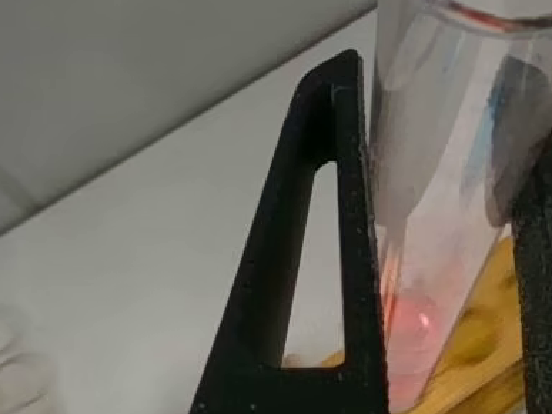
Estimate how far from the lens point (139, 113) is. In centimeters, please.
47.5 centimeters
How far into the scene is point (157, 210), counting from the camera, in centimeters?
48.1 centimeters
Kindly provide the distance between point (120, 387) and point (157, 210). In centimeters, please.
9.0 centimeters
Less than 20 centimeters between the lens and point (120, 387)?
No
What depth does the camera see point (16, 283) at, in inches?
19.0 inches
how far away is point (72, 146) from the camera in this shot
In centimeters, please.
47.0 centimeters
